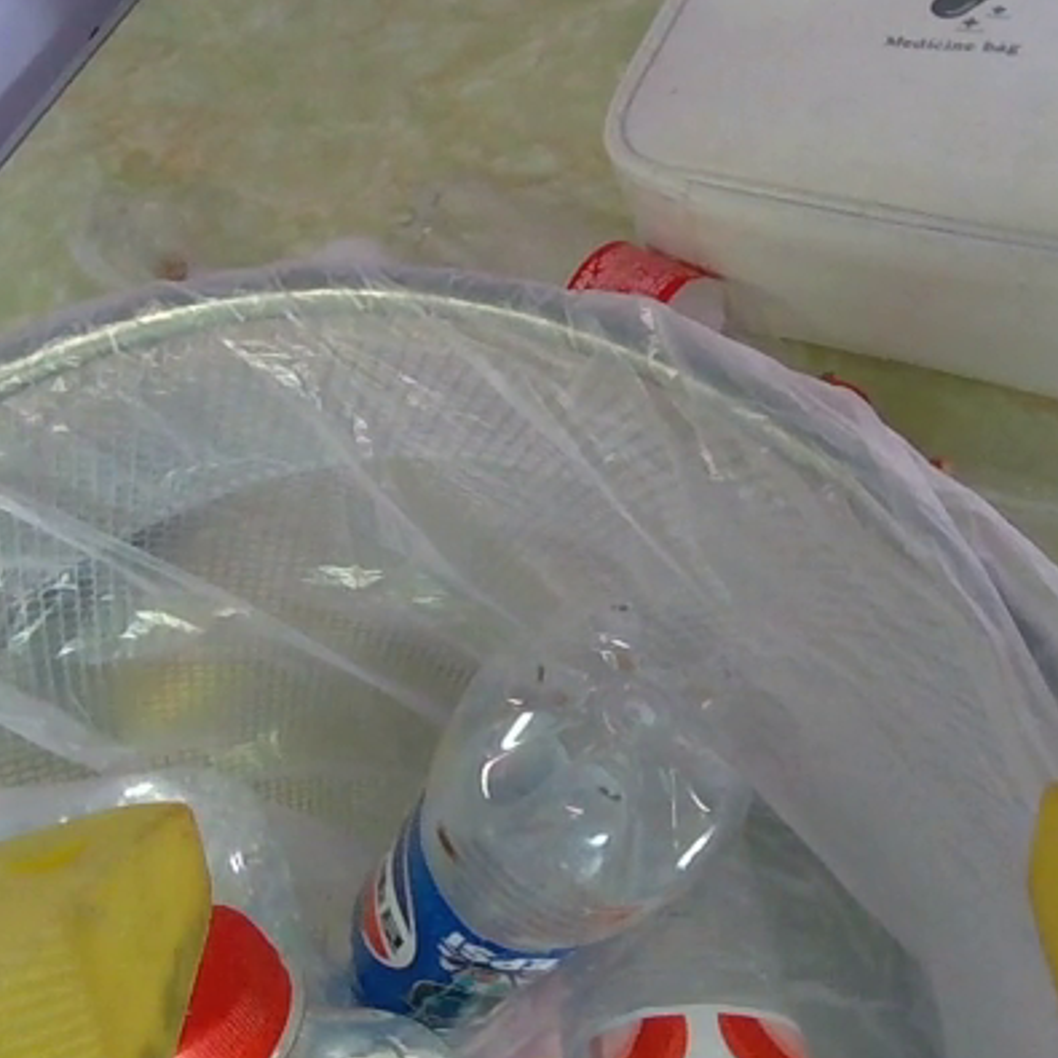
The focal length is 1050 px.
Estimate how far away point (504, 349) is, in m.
0.170
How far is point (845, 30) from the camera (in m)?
0.425
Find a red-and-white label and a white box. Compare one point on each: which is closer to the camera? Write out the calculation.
Red-and-white label: pixel (700, 1037), depth ≈ 24.6 cm
White box: pixel (978, 97), depth ≈ 38.8 cm
Compare the depths: 24.6 < 38.8
Closer: red-and-white label
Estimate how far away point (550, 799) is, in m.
0.211
